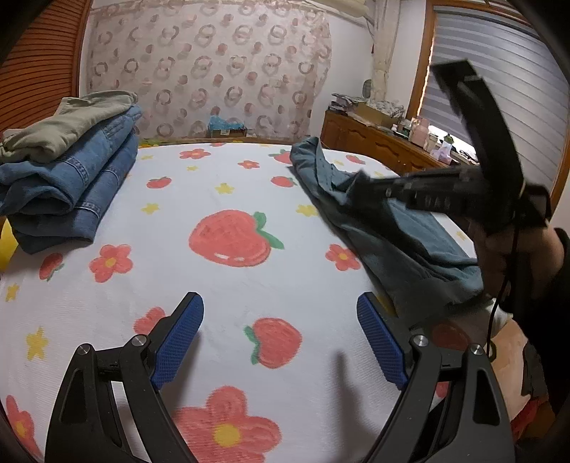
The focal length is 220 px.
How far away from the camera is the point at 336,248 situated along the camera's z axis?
21.3cm

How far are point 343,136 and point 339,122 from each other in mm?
166

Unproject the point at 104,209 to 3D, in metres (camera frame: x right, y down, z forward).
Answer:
(-0.190, -0.033, 0.182)

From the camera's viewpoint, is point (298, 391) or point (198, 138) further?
point (198, 138)

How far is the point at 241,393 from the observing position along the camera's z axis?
0.099m

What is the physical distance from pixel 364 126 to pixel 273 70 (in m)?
0.981

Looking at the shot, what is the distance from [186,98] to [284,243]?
6.558 feet

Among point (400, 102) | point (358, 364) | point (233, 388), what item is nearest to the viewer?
point (233, 388)

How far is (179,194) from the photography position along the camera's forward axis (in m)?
0.239

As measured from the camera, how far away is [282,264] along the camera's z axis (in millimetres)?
183

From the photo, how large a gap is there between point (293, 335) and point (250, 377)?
0.132ft

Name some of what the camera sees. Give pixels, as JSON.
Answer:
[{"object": "pants", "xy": [402, 232]}]

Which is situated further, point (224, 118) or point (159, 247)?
point (224, 118)

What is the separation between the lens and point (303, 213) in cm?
25.2

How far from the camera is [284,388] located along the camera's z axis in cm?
10.5

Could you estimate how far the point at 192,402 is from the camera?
0.289ft

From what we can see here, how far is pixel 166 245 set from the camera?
17.4 centimetres

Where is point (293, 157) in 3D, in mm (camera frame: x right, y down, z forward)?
(21, -133, 336)
